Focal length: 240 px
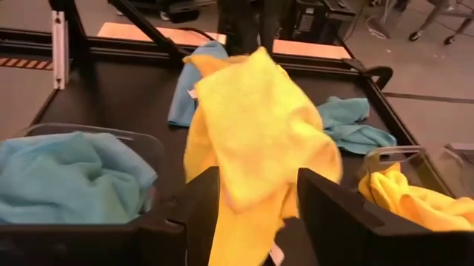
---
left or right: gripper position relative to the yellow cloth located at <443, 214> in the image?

left

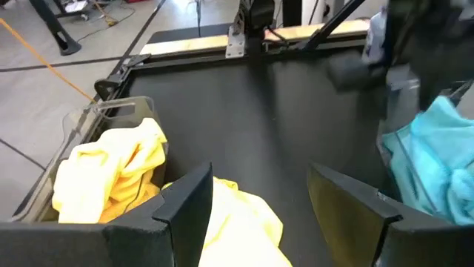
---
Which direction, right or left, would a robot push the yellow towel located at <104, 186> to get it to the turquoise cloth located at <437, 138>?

right

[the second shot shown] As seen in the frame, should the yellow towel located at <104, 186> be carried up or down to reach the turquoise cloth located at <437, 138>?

up

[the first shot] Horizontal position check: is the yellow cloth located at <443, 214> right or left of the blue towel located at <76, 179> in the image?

right

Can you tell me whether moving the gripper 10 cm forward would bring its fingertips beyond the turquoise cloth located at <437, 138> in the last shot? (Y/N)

N

